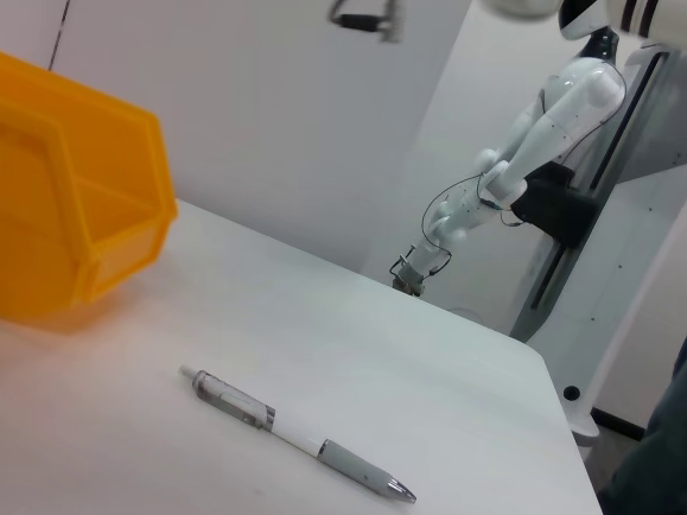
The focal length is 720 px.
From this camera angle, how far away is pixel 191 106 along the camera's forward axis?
786 millimetres

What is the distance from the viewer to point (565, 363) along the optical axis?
2035mm

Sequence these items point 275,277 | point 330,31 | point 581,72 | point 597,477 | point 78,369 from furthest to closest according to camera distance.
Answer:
point 597,477
point 581,72
point 330,31
point 275,277
point 78,369

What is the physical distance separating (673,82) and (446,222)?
2.161 ft

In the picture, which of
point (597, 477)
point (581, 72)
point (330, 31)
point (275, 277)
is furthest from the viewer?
point (597, 477)

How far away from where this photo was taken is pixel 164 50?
0.772m

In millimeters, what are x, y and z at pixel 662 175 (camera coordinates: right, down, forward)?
(819, -212, 1894)

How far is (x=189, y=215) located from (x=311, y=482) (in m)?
0.423

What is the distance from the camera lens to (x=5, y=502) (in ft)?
0.917

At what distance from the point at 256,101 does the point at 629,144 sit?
1.409 m

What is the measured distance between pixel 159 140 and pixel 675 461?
1250mm

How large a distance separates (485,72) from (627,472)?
139.8 cm

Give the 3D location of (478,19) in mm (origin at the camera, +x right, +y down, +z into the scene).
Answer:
(437, -771, 2365)

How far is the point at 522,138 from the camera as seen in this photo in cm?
204.2

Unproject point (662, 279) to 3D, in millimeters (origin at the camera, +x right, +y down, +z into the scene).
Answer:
(1124, 78, 2598)

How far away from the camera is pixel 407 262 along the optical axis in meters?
2.033

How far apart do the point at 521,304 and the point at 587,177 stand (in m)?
0.396

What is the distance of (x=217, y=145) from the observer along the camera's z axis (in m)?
0.794

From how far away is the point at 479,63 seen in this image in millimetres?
2396

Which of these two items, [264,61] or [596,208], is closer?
[264,61]

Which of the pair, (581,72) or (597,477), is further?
(597,477)

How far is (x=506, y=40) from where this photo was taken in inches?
93.38

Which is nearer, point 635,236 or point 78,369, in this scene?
point 78,369
